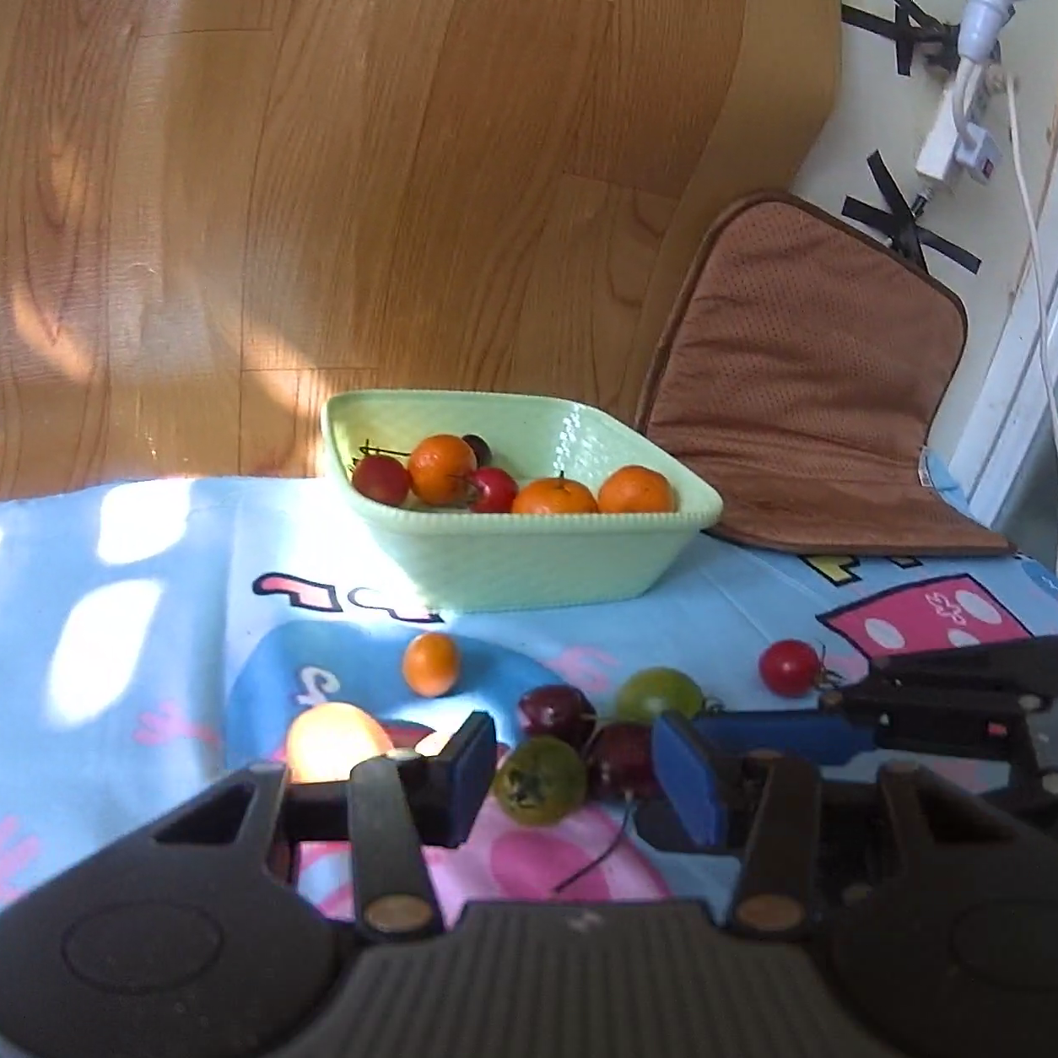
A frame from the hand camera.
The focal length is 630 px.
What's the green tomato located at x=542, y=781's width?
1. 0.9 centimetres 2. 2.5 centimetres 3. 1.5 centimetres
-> 2
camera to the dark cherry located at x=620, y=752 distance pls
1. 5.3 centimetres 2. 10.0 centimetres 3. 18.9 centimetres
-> 3
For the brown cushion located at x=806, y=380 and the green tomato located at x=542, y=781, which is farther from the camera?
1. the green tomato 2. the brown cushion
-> 2
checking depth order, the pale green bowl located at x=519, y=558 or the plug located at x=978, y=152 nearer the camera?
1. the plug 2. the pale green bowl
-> 2
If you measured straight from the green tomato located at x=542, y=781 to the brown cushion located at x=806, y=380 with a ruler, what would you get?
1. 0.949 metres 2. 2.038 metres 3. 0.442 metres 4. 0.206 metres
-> 3
